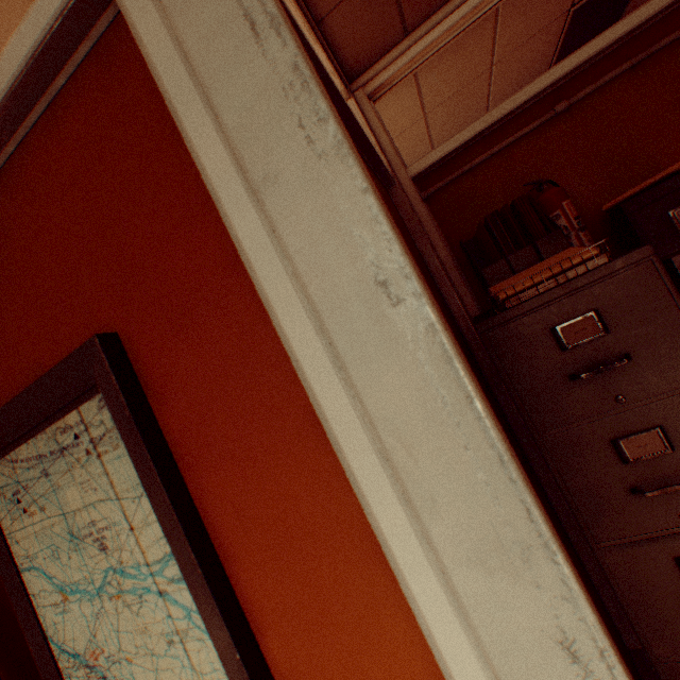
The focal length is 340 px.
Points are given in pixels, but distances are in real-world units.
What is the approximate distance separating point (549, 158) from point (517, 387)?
51.4 inches

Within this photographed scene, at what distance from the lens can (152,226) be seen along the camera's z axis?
26.5 inches

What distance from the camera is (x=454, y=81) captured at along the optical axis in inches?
97.3

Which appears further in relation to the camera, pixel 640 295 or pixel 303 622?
pixel 640 295

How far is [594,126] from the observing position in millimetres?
1723

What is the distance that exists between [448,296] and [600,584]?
1733 millimetres

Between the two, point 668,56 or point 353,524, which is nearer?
point 353,524

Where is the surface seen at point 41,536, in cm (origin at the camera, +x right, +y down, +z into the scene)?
(-76, 50, 87)

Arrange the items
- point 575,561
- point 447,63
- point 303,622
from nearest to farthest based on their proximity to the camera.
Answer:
1. point 303,622
2. point 575,561
3. point 447,63

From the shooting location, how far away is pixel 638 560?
1.26 metres

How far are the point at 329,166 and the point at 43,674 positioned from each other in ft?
4.76

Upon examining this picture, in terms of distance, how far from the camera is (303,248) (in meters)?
0.48

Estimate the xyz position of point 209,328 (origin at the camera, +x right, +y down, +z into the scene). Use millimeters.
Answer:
(-249, -21, 650)

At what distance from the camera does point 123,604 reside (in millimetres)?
781

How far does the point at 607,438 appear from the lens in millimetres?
1248

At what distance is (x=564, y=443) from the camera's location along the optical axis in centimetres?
130

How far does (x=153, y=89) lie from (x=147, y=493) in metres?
0.79

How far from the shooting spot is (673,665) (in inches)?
49.4

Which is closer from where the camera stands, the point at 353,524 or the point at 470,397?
the point at 470,397

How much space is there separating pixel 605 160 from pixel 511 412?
4.51 ft

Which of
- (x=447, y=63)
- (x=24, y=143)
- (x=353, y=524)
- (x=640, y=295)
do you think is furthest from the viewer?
(x=447, y=63)

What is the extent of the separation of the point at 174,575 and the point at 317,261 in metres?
0.72

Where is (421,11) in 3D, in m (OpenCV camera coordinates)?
(0.43, -1.73, 1.79)
